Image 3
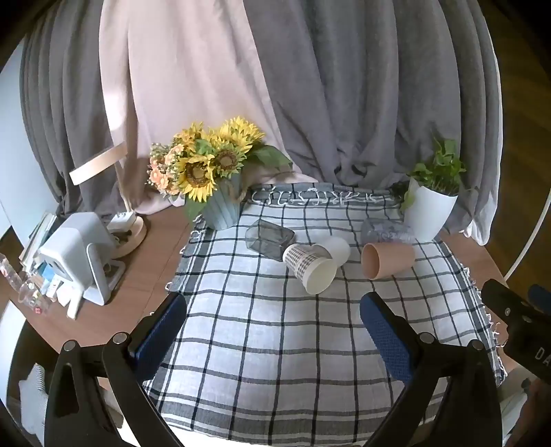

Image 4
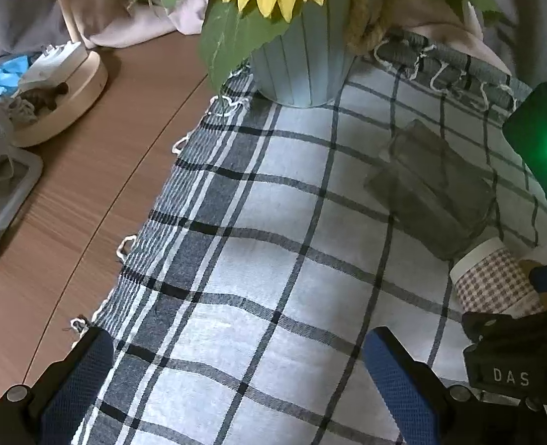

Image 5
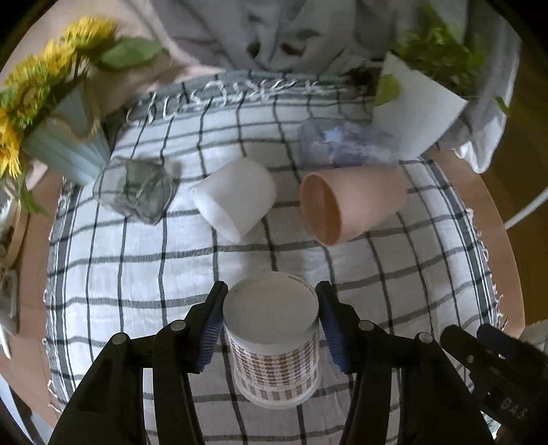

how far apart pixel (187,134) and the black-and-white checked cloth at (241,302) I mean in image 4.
~0.170 m
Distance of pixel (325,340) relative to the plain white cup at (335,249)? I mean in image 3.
It comes to 0.169 m.
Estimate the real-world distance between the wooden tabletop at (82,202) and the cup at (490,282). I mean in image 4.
About 0.345 m, straight-line.
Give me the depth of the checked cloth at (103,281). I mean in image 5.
About 0.190 m.
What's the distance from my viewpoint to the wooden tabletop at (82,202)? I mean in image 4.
It's 0.252 m away.
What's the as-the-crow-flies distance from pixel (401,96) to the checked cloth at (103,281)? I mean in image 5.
0.450 m
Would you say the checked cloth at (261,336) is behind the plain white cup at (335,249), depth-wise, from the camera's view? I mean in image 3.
no
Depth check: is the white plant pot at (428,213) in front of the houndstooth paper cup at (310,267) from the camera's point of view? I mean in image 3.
no
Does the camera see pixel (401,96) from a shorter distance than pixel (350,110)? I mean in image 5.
yes
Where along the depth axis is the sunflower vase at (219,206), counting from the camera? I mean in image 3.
0.494 m or so.
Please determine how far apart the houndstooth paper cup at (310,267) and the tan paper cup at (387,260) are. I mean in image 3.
Somewhere around 0.154 m.
